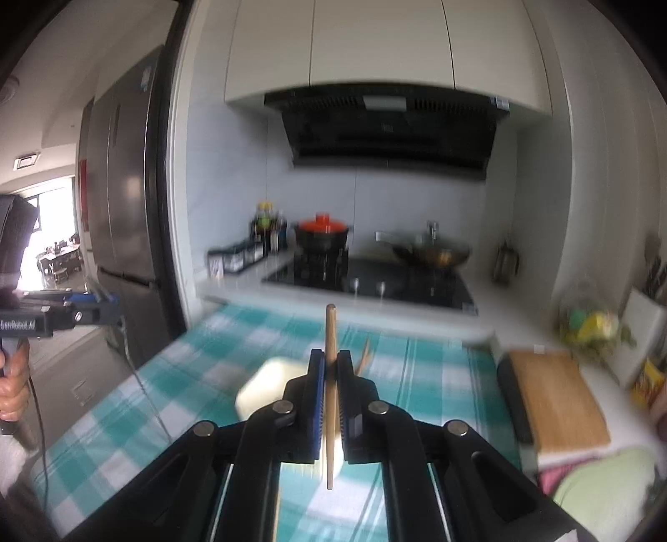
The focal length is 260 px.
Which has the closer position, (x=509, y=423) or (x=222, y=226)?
(x=509, y=423)

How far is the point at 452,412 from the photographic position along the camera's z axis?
1.426 ft

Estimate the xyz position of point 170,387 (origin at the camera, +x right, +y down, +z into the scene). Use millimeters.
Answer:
(-359, 224, 470)

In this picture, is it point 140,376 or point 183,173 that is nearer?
point 140,376

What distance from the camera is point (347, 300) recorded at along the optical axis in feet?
2.58

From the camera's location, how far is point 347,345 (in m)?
0.66

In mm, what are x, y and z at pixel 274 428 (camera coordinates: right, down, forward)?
(-17, 43, 69)

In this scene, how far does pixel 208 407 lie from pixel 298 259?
27.51 inches

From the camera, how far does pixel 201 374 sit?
0.53m

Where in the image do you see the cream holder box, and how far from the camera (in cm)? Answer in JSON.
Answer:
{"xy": [267, 386], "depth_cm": 39.0}

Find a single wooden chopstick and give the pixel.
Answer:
[330,375]

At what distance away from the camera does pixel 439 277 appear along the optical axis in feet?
2.81

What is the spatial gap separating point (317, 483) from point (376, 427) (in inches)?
13.92

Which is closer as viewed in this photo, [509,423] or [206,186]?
[509,423]

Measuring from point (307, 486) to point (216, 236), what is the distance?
937mm

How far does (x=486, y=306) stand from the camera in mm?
756

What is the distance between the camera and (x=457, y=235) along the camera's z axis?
42.17 inches

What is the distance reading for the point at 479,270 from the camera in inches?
42.73

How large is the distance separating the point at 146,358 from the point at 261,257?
945 mm
